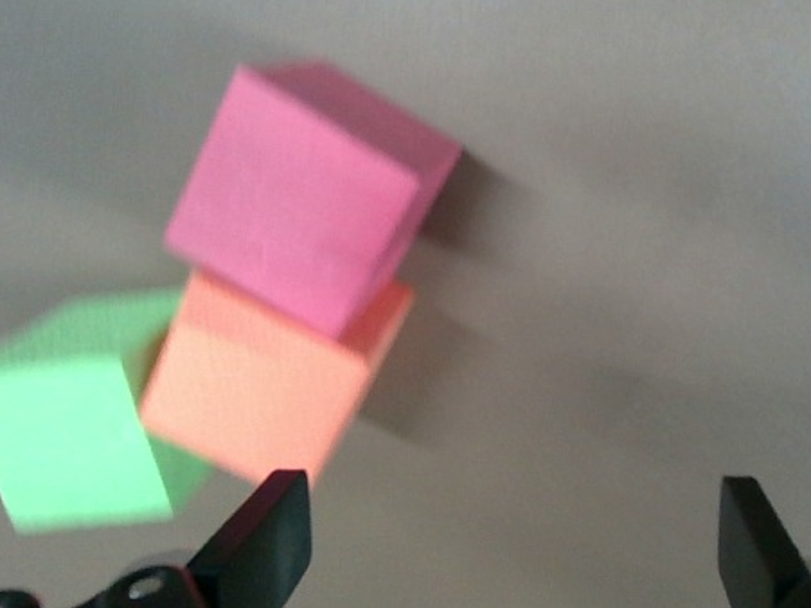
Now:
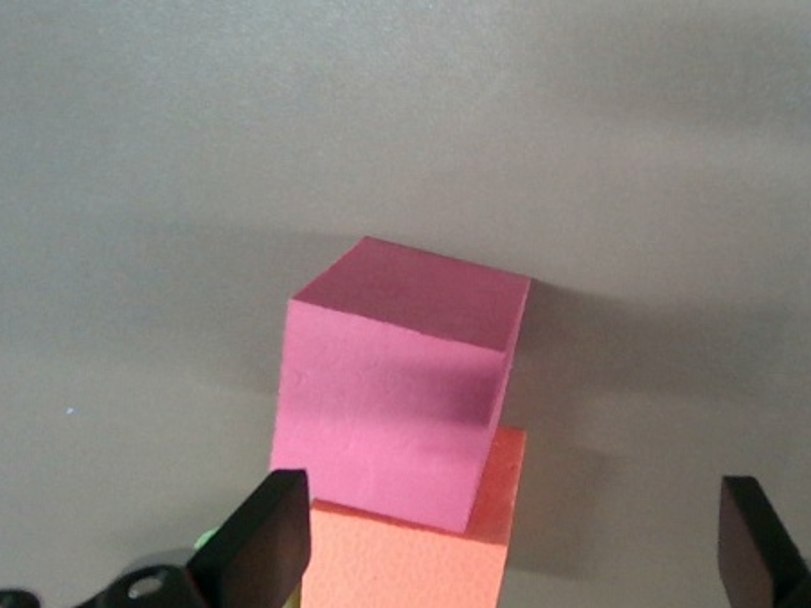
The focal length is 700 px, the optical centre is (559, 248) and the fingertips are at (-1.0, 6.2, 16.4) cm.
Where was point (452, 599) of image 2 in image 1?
[304, 398]
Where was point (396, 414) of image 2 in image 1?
[306, 207]
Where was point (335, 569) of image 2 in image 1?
[202, 343]
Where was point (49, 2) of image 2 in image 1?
out of view
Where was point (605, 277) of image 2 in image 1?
[528, 167]
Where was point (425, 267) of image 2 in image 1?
[369, 98]
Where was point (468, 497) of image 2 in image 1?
[349, 306]
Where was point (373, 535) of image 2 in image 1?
[249, 318]
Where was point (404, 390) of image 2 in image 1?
[320, 186]
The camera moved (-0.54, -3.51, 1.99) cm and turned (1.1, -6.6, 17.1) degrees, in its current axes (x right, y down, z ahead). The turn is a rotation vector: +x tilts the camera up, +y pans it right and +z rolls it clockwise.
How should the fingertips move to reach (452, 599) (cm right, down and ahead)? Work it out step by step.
Match in image 1: (304, 398)
Lens distortion: small
With the camera's turn undone = (304, 398) rotated by (-1.1, 6.6, -17.1) degrees = (445, 462)
Shift in y = 462 - 599 = -137 px
Pixels from centre = 462 - 248 = 214 px
Depth = (focal length * move down - pixels from centre * move ahead) / shift = (700 * (-3.51) - 214 * 1.99) / (-137) = (-2457 - 425.86) / (-137) = -2882.86 / (-137) = 21.0 cm
Right of the camera = (x - centre x) * depth / focal length = (452 - 559) * 21.0 / 700 = -3.2 cm
Down from the camera = (y - centre y) * depth / focal length = (599 - 248) * 21.0 / 700 = 10.5 cm
From the fingertips = (right, down, depth) - fingertips = (-3.2, 10.5, 21.0) - (-1.0, 6.2, 16.4) = (-2.2, 4.3, 4.6) cm
Is that point where the fingertips would close? no
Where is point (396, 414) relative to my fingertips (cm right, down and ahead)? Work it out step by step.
Match in image 1: (306, 207)
Lens distortion: small
With the camera's turn undone = (306, 207) rotated by (-1.1, 6.6, -17.1) degrees = (394, 283)
Shift in y = 283 - 414 = -131 px
Pixels from centre = 283 - 248 = 35 px
Depth = (focal length * move down - pixels from centre * move ahead) / shift = (700 * (-3.51) - 35 * 1.99) / (-131) = (-2457 - 69.65) / (-131) = -2526.65 / (-131) = 19.3 cm
Right of the camera = (x - centre x) * depth / focal length = (396 - 559) * 19.3 / 700 = -4.5 cm
Down from the camera = (y - centre y) * depth / focal length = (414 - 248) * 19.3 / 700 = 4.6 cm
From the fingertips = (right, down, depth) - fingertips = (-4.5, 4.6, 19.3) - (-1.0, 6.2, 16.4) = (-3.5, -1.6, 2.9) cm
Is that point where the fingertips would close? no
